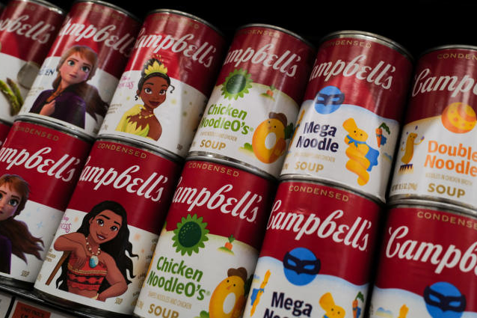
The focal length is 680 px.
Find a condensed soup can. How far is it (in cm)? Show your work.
Position in the image: (459, 130)
Endpoints: (448, 202), (471, 46)
Size in the image = sqrt((471 - 448)^2 + (202 - 46)^2) = 158 px
Actual size: about 10.0 cm
Depth = focal length * actual size / size in the image = 680 * 10.0 / 158 = 43.0 cm
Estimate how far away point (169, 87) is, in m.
0.50
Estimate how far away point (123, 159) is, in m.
0.47
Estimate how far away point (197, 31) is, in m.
0.52
